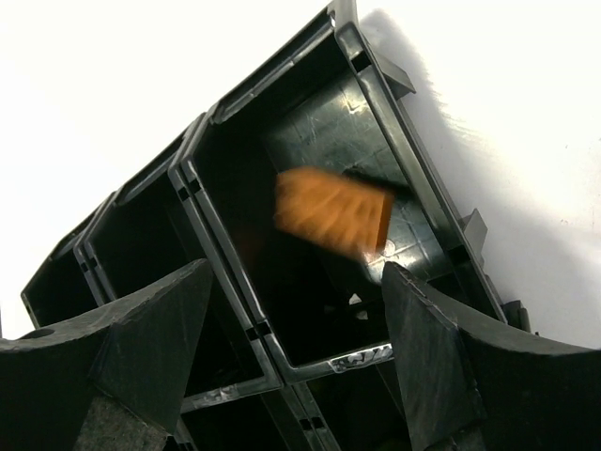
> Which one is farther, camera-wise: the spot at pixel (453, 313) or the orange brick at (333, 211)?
the orange brick at (333, 211)
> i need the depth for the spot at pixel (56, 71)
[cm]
35.8 cm
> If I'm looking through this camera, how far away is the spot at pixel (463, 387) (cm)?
7.1 cm
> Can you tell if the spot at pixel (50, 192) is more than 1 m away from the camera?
no
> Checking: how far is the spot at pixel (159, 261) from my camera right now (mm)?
304 mm
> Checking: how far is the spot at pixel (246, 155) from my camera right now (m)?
0.253 m
